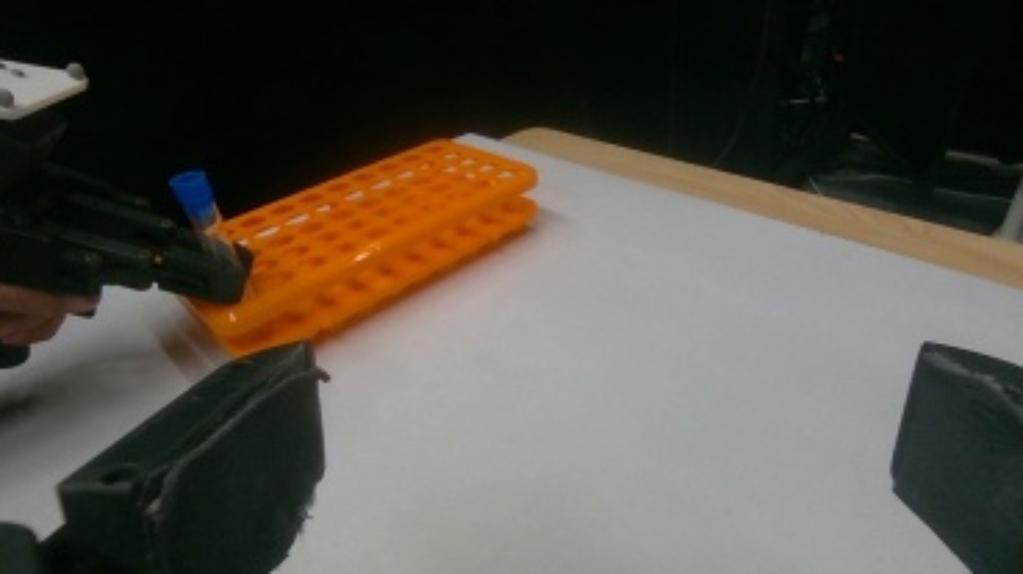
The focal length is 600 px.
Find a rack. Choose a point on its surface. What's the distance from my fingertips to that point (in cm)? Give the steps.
Where the fingertips would meet: pixel (592, 367), depth: about 11.2 cm
Rack: pixel (375, 231), depth: about 39.0 cm
Ahead = object depth - fingertip depth = 39.0 - 11.2 = 27.8 cm
Right of the fingertips: about -11.8 cm
Down from the fingertips: about -7.1 cm
Straight-line distance = sqrt(ahead^2 + right^2 + down^2) = sqrt(27.8^2 + (-11.8)^2 + (-7.1)^2) = 31.0 cm
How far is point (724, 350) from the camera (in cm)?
33.3
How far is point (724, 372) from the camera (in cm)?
32.0
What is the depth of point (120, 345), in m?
0.395
